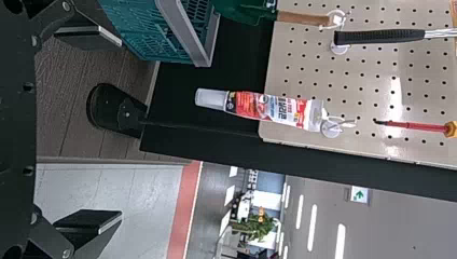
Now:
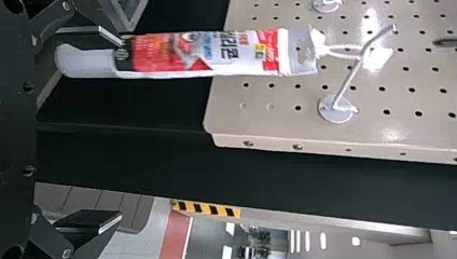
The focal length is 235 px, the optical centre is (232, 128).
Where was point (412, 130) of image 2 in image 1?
[366, 144]
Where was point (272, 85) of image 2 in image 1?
hidden
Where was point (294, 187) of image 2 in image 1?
[303, 164]
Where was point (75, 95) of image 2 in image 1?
[171, 99]
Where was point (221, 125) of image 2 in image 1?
[268, 134]
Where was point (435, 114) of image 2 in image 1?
[381, 136]
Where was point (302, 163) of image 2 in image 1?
[308, 152]
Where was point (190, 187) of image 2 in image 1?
[249, 161]
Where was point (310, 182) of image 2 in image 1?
[311, 163]
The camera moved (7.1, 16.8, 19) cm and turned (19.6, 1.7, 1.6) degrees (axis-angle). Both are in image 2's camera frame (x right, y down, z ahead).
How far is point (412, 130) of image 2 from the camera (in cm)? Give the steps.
Match in image 1: (366, 144)
Lens distortion: small
Without the rotation = (366, 144) rotated by (-19.6, -1.7, -1.6) degrees = (369, 225)
Parallax in y = 225 − 130 = 95 px
Pixels from centre = 225 − 128 = 97 px
Depth = (focal length × move down − pixels from centre × move ahead) ÷ parallax = (235 × 16.8 − 97 × 19) ÷ 95 = (3948 − 1843) ÷ 95 = 2105 ÷ 95 = 22.2 cm
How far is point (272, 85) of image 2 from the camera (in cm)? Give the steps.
Match in image 1: hidden, so can't triangulate
Depth ≈ 26.7 cm
